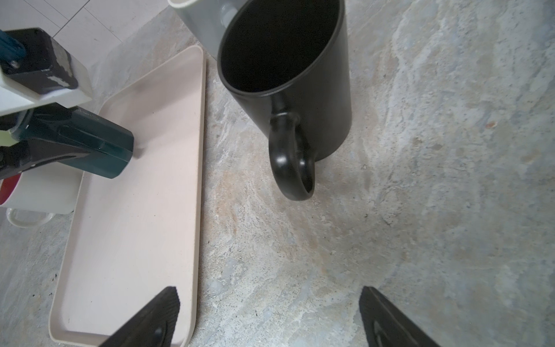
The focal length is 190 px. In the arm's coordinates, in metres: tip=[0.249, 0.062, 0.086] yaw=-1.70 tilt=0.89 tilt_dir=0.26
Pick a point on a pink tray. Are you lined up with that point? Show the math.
Pink tray: at (135, 225)
Spot straight below the gripper: (310, 280)
Offset right in the image ≈ -0.243 m
Offset up in the image ≈ 0.055 m
Image right, in the arm's axes = (cos(yaw), sin(yaw)) = (cos(-1.70), sin(-1.70)) = (-0.129, -0.992)
Image up, in the arm's axes = (-sin(yaw), cos(yaw)) = (0.992, -0.129)
Move = offset right · image right + offset up · image up = -0.243 · (-0.129, -0.992) + 0.055 · (0.992, -0.129) = (0.086, 0.234) m
Target = tip + move = (0.249, 0.062) + (0.086, 0.234) = (0.335, 0.296) m
Length of the move = √(0.086² + 0.234²) = 0.249 m
Lined up (within 0.02 m)? 0.249 ≥ 0.02, so no
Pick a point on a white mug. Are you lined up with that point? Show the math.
White mug: at (38, 192)
Spot straight below the gripper: (310, 280)
Offset right in the image ≈ -0.416 m
Offset up in the image ≈ 0.105 m
Image right, in the arm's axes = (cos(yaw), sin(yaw)) = (cos(-1.70), sin(-1.70)) = (-0.129, -0.992)
Image up, in the arm's axes = (-sin(yaw), cos(yaw)) = (0.992, -0.129)
Move = offset right · image right + offset up · image up = -0.416 · (-0.129, -0.992) + 0.105 · (0.992, -0.129) = (0.158, 0.399) m
Target = tip + move = (0.249, 0.062) + (0.158, 0.399) = (0.407, 0.461) m
Length of the move = √(0.158² + 0.399²) = 0.429 m
Lined up (within 0.02 m)? 0.429 ≥ 0.02, so no
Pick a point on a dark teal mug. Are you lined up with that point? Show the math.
Dark teal mug: at (90, 144)
Spot straight below the gripper: (310, 280)
Offset right in the image ≈ -0.273 m
Offset up in the image ≈ 0.150 m
Image right, in the arm's axes = (cos(yaw), sin(yaw)) = (cos(-1.70), sin(-1.70)) = (-0.129, -0.992)
Image up, in the arm's axes = (-sin(yaw), cos(yaw)) = (0.992, -0.129)
Move = offset right · image right + offset up · image up = -0.273 · (-0.129, -0.992) + 0.150 · (0.992, -0.129) = (0.184, 0.251) m
Target = tip + move = (0.249, 0.062) + (0.184, 0.251) = (0.433, 0.313) m
Length of the move = √(0.184² + 0.251²) = 0.311 m
Lined up (within 0.02 m)? 0.311 ≥ 0.02, so no
